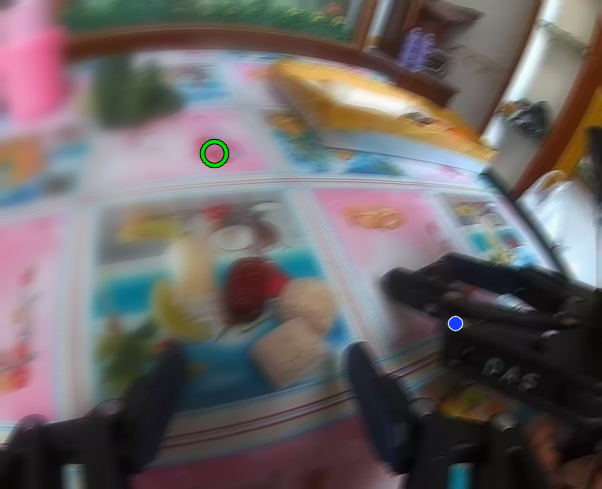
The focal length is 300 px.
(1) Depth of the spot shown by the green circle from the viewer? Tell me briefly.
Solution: Roughly 0.224 metres from the viewpoint.
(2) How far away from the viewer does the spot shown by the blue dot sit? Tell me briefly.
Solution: It's 0.100 metres away.
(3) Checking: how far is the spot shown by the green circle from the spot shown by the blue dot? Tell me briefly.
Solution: About 0.204 metres, straight-line.
